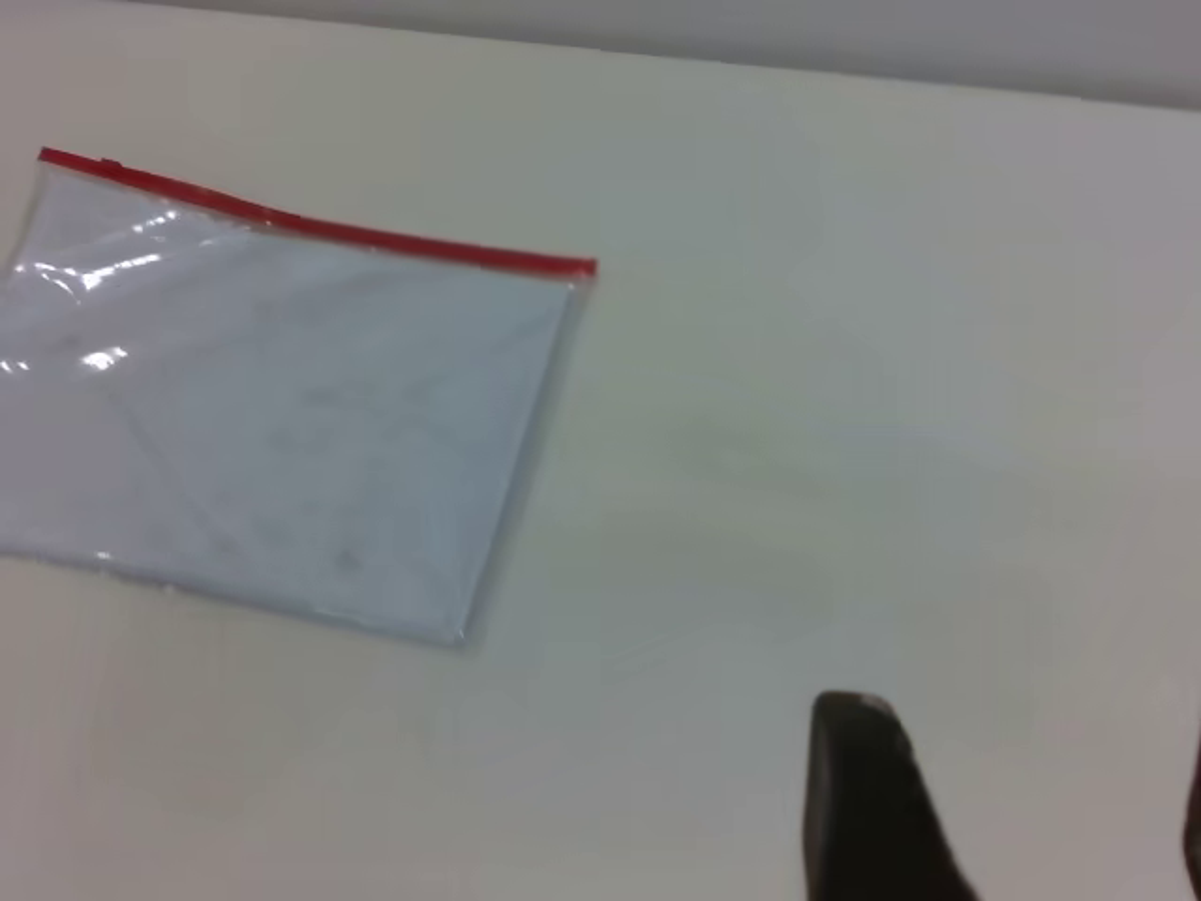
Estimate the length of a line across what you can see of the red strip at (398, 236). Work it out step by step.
Real size ~ 32.2 cm
Opposite edges: (66, 168), (591, 276)
Apparent size = sqrt((591 - 66)**2 + (276 - 168)**2) = 536 px
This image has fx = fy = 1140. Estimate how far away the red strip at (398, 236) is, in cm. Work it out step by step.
Distance from the camera = focal length * real size / apparent size = 1140 * 32.2 / 536 = 68.5 cm
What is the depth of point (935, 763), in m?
0.48
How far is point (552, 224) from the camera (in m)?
0.64
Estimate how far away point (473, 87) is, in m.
0.70
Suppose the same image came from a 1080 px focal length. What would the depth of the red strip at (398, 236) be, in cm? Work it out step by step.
Distance from the camera = focal length * real size / apparent size = 1080 * 32.2 / 536 = 64.9 cm
